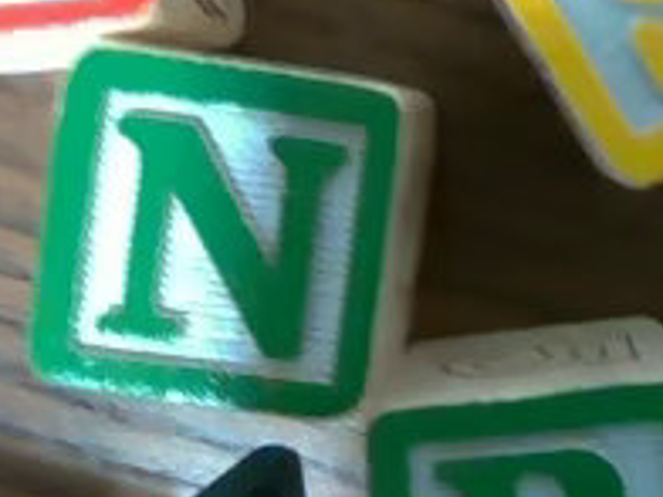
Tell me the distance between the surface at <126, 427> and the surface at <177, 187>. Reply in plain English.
Just about 45mm.

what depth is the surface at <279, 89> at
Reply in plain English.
I'd estimate 97mm.

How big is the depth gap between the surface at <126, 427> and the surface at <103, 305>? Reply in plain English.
That's about 34mm.

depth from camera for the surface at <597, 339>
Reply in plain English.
I'd estimate 115mm.

